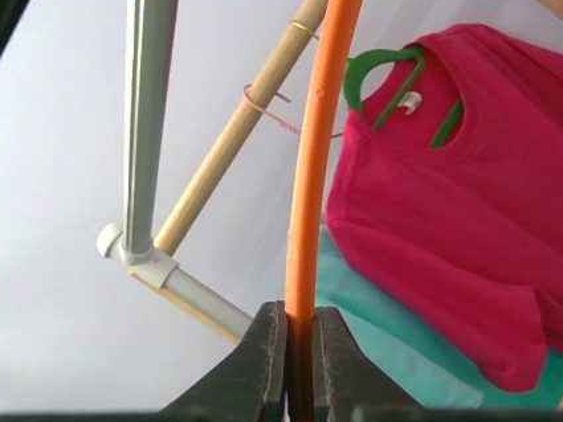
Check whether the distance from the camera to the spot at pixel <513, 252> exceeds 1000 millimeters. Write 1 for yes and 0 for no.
0

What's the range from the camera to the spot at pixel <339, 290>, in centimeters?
About 50.8 centimeters.

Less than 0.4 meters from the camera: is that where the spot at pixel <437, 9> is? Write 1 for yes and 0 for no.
0

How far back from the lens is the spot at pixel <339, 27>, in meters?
0.115 meters.

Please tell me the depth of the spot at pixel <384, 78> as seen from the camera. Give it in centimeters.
Estimated at 67.9 centimeters.

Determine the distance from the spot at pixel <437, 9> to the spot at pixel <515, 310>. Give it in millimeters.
It comes to 428 millimeters.

